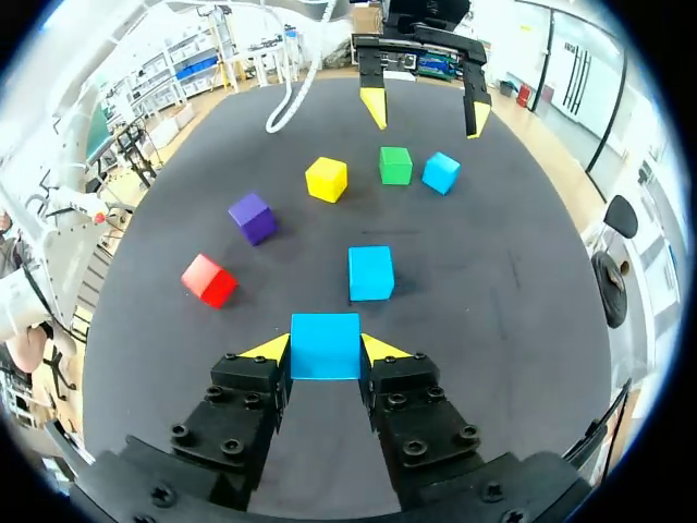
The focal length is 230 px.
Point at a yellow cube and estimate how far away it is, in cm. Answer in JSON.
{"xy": [328, 174], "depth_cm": 20.7}
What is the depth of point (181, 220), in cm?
23.6
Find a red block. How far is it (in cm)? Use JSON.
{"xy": [204, 278], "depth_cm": 15.8}
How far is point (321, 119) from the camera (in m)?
0.328
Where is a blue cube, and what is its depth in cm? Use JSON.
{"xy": [371, 275], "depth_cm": 15.2}
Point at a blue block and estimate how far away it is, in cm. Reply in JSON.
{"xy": [325, 340], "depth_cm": 9.3}
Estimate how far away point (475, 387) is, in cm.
12.7
